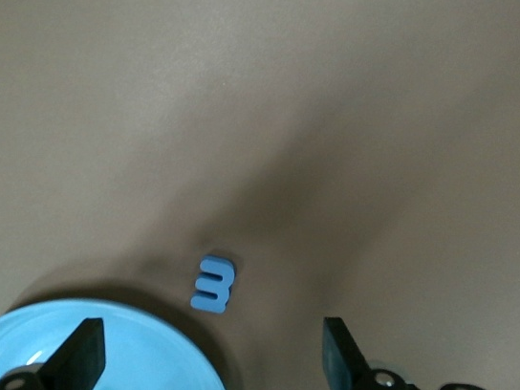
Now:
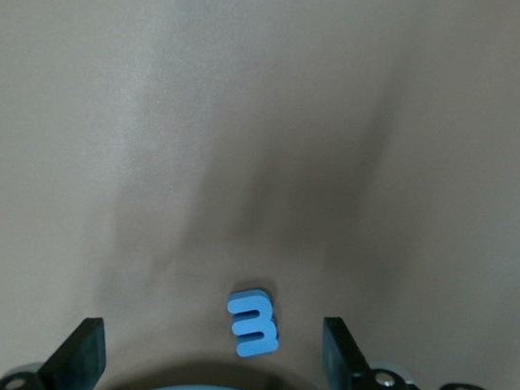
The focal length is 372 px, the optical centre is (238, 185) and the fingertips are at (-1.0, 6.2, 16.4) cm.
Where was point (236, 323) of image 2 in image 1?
[200, 279]
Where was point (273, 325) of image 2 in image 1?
[228, 293]
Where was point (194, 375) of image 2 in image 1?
[149, 305]
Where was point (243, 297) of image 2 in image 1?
[215, 261]
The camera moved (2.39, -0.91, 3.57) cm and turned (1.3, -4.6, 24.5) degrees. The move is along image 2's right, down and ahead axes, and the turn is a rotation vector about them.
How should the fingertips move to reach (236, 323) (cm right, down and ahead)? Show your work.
In image 1: (200, 279)
Lens distortion: small
Without the rotation = (200, 279) rotated by (-1.3, 4.6, -24.5) degrees = (273, 289)
Parallax in x = 273 - 236 = 37 px
Pixels from centre = 273 - 238 = 35 px
Depth = (focal length * move right - pixels from centre * move ahead) / parallax = (372 * 2.39 - 35 * 3.57) / 37 = (889.08 - 124.95) / 37 = 764.13 / 37 = 20.7 cm
Right of the camera = (x - centre x) * depth / focal length = (236 - 238) * 20.7 / 372 = -0.1 cm
Down from the camera = (y - centre y) * depth / focal length = (323 - 185) * 20.7 / 372 = 7.7 cm
From the fingertips = (right, down, depth) - fingertips = (-0.1, 7.7, 20.7) - (-1.0, 6.2, 16.4) = (0.9, 1.5, 4.3) cm
If I closed now, would that point be between the fingertips? no
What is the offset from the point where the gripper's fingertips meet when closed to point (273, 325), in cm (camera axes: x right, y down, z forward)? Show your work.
In image 1: (228, 293)
Lens distortion: small
Without the rotation = (228, 293) rotated by (-1.3, 4.6, -24.5) degrees = (305, 291)
Parallax in y = 291 - 325 = -34 px
Pixels from centre = 291 - 185 = 106 px
Depth = (focal length * move down - pixels from centre * move ahead) / parallax = (372 * (-0.91) - 106 * 3.57) / (-34) = (-338.52 - 378.42) / (-34) = -716.94 / (-34) = 21.1 cm
Right of the camera = (x - centre x) * depth / focal length = (273 - 238) * 21.1 / 372 = 2.0 cm
Down from the camera = (y - centre y) * depth / focal length = (325 - 185) * 21.1 / 372 = 7.9 cm
From the fingertips = (right, down, depth) - fingertips = (2.0, 7.9, 21.1) - (-1.0, 6.2, 16.4) = (3.0, 1.7, 4.7) cm
If I closed now, would that point be between the fingertips? no
